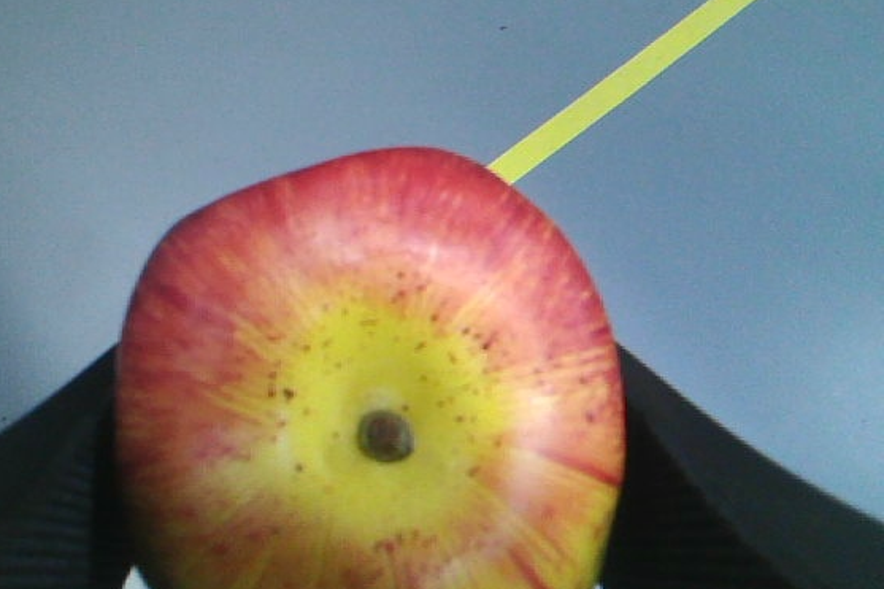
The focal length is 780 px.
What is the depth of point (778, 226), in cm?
121.7
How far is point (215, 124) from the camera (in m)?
1.464
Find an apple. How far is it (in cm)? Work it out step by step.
Pixel: (370, 389)
Edge pixels: (118, 373), (618, 373)
Size in the image = 618 − 118 = 500 px
True size ≈ 6.1 cm
Depth = focal length × true size ÷ size in the image = 780 × 6.1 ÷ 500 = 9.5 cm
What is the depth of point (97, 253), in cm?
134.7
